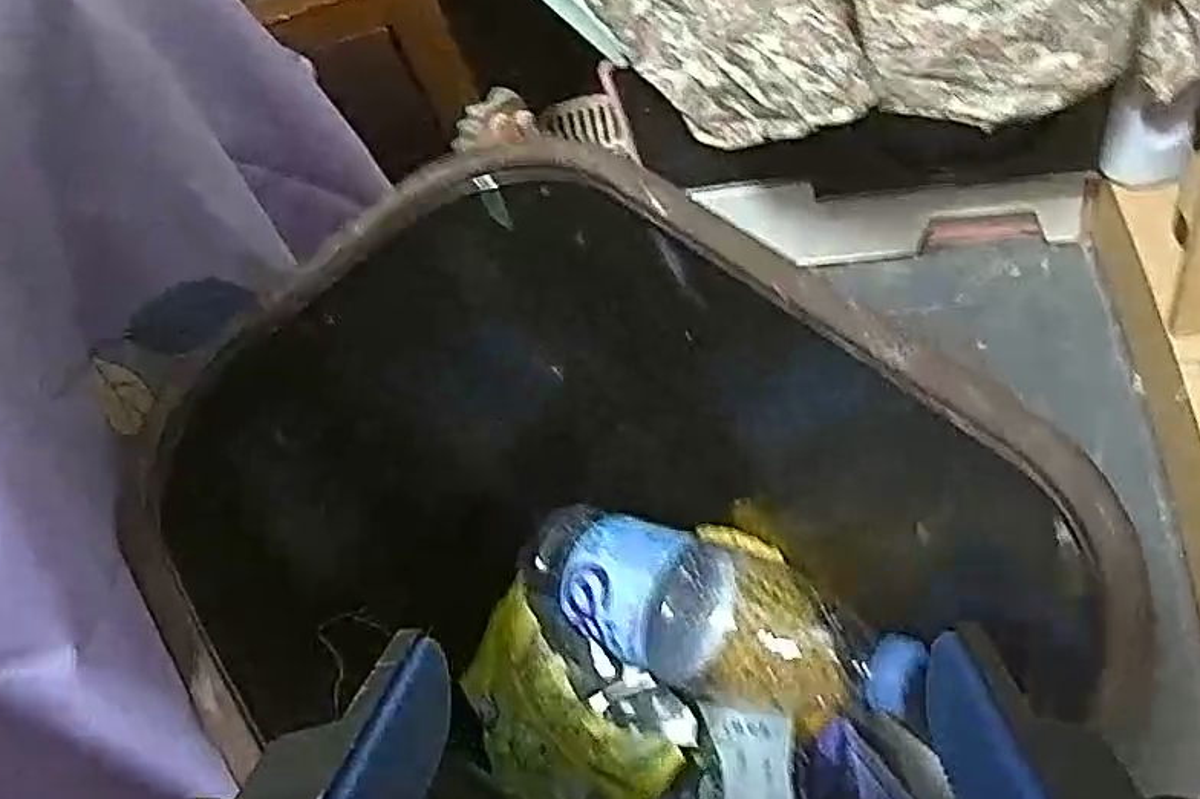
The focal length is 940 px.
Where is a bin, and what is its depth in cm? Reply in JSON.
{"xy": [536, 328], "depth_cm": 37.1}
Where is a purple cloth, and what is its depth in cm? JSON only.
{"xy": [9, 100], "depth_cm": 20.8}
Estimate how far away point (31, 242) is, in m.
0.229
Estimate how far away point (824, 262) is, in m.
0.957
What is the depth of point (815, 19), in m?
0.606
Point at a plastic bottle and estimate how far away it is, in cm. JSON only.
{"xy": [724, 625], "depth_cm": 40.0}
